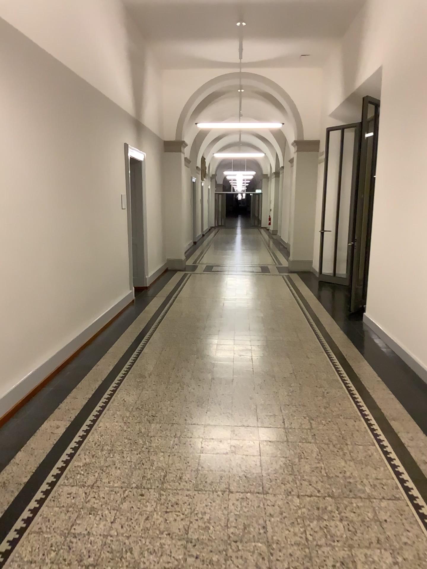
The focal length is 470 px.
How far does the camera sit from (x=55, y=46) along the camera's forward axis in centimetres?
447

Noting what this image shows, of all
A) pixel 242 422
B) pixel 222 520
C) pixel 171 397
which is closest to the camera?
pixel 222 520

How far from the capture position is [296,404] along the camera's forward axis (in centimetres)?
396

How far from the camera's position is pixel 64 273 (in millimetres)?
4727

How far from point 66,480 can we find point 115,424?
2.43 ft

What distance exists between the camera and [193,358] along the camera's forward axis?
16.3 feet

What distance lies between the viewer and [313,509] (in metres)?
2.60

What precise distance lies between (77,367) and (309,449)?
8.14 ft

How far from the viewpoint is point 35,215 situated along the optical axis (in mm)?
4043

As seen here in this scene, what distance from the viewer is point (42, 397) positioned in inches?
160

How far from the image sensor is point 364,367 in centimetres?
466

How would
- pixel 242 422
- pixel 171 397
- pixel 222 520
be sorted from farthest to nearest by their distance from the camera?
pixel 171 397
pixel 242 422
pixel 222 520

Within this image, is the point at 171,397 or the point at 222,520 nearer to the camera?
the point at 222,520

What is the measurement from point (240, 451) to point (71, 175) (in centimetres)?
324

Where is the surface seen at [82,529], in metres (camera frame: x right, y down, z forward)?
(-0.67, 1.28, 2.42)

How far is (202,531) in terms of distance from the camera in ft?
7.89

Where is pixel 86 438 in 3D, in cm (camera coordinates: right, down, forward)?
(-89, 113, 334)

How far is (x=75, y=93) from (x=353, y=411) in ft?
13.6

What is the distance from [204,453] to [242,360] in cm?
185

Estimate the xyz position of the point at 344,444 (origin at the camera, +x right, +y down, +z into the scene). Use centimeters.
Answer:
(92, 116, 330)

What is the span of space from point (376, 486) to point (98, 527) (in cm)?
161

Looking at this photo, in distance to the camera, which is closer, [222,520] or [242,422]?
[222,520]

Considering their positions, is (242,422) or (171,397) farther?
(171,397)
